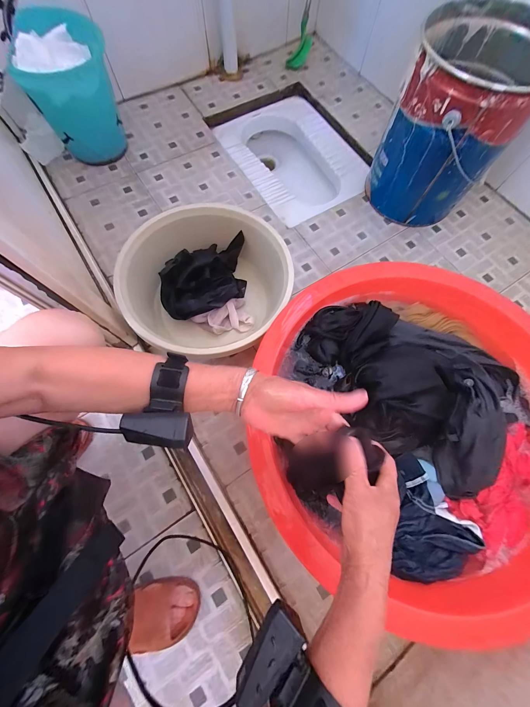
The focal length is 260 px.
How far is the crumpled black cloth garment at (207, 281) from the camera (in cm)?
61.9
